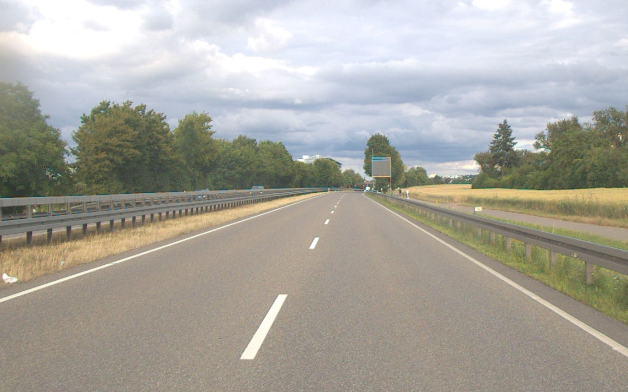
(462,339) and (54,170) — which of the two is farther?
(54,170)

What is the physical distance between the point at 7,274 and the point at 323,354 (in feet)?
25.0

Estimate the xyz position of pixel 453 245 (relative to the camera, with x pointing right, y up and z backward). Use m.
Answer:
(3.65, -1.24, -19.18)

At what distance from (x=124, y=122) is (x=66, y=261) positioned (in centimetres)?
5587

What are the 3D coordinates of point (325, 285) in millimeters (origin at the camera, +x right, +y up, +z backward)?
(190, -1330, -11539)

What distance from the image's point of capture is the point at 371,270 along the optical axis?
13622 millimetres

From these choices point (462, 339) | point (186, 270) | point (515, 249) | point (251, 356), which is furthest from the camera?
point (515, 249)

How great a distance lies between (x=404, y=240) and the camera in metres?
21.4

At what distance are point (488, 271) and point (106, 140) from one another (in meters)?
55.1

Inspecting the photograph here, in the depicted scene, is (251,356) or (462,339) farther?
(462,339)

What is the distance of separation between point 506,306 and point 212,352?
428 cm

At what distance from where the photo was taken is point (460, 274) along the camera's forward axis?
42.3 ft

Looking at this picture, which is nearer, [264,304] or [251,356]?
[251,356]

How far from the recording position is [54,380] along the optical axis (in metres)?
6.05

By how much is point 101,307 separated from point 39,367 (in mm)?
3106

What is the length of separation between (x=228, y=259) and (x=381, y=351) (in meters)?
9.02

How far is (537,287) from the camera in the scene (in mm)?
11083

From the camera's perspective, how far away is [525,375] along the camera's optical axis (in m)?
5.92

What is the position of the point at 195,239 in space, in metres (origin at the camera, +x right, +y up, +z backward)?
(-3.32, -1.17, -21.09)

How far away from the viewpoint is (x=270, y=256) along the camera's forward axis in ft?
53.9

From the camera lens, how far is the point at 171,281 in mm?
12043

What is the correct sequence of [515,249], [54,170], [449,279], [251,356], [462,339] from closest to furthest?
1. [251,356]
2. [462,339]
3. [449,279]
4. [515,249]
5. [54,170]

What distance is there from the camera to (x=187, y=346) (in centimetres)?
717
